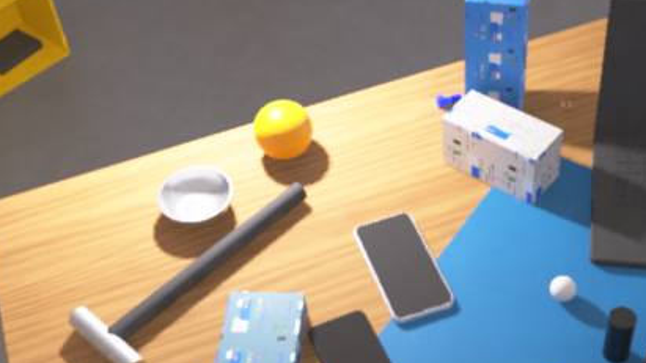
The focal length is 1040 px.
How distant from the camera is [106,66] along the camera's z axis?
2.908m

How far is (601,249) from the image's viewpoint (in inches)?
47.35

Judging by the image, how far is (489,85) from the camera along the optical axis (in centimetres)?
132.5

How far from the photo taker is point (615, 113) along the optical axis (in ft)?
4.295

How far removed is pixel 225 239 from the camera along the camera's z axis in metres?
1.252

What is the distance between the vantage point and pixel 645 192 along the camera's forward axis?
125.8 centimetres

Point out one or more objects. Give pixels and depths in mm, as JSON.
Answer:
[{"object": "phone", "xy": [403, 267], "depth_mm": 1216}]

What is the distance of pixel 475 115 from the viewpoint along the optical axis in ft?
4.215
